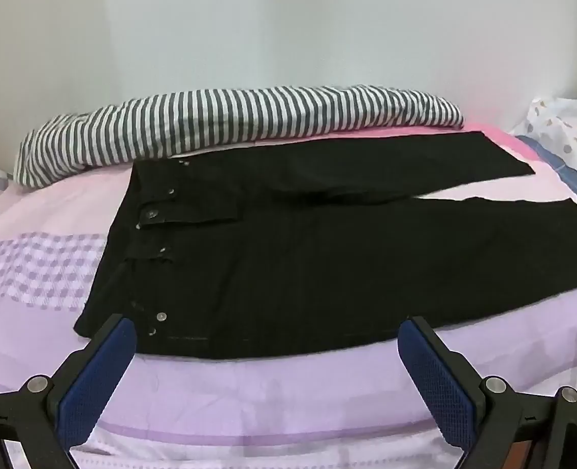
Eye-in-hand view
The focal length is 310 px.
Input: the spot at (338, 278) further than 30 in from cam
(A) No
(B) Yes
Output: (A) No
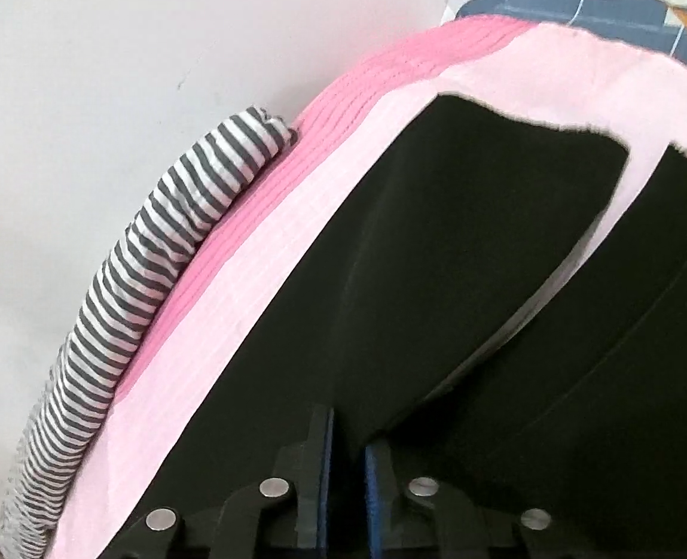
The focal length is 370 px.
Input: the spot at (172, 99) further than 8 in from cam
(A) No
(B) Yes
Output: (B) Yes
